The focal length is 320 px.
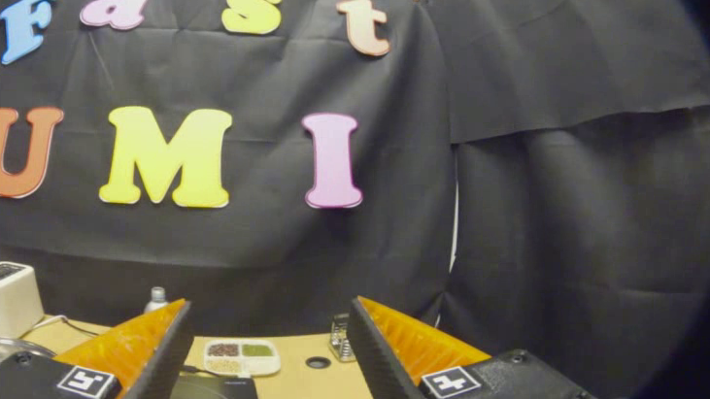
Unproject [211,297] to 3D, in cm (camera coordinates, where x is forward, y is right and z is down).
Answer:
(75.1, -37.4, 31.3)

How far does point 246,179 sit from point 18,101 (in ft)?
2.546

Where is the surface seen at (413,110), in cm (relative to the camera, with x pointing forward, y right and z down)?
(100.6, 20.9, -33.0)

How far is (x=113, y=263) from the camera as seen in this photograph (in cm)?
63.8

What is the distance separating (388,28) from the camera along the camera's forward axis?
1.018 metres

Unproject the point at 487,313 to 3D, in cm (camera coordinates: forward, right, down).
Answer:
(83.5, 42.5, 38.1)

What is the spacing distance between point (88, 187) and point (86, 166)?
0.069 m

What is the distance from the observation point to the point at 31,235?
502 millimetres

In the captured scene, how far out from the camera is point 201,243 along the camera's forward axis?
2.449ft

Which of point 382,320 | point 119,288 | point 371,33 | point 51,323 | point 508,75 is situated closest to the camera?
point 382,320

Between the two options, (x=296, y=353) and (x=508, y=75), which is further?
(x=508, y=75)

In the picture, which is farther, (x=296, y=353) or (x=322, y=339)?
(x=322, y=339)

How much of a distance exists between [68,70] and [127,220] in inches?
22.48

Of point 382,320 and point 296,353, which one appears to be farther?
point 296,353

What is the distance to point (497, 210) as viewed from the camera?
86.5cm

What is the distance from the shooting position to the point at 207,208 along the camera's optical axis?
2.482 feet

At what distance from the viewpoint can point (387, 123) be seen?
0.964 m

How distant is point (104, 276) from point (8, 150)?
0.523 m

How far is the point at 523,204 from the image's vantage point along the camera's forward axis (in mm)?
783

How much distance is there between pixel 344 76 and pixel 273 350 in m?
0.900

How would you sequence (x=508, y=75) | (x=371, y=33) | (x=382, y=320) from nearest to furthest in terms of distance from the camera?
(x=382, y=320)
(x=508, y=75)
(x=371, y=33)

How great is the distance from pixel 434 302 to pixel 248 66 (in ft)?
3.453

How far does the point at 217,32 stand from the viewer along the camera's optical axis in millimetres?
775
